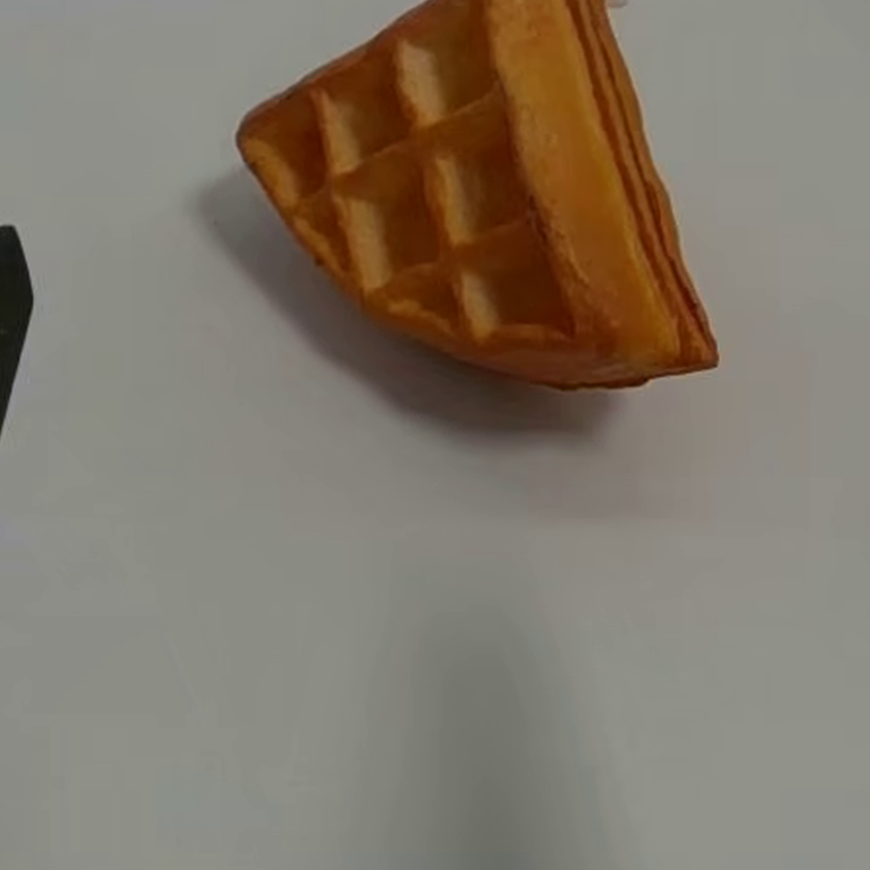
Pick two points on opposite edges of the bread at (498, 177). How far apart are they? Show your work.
Physical size ≈ 7.0 cm
Endpoints: (297, 241), (646, 132)
Apparent size = sqrt((646 - 297)^2 + (241 - 132)^2) = 366 px
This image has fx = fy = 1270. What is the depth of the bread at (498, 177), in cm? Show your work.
Depth = focal length * physical size / apparent size = 1270 * 7.0 / 366 = 24.3 cm
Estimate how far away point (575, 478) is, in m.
0.23
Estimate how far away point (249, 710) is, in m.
0.20
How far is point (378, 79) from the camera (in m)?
0.26
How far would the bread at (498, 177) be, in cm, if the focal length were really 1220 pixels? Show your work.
Depth = focal length * physical size / apparent size = 1220 * 7.0 / 366 = 23.3 cm
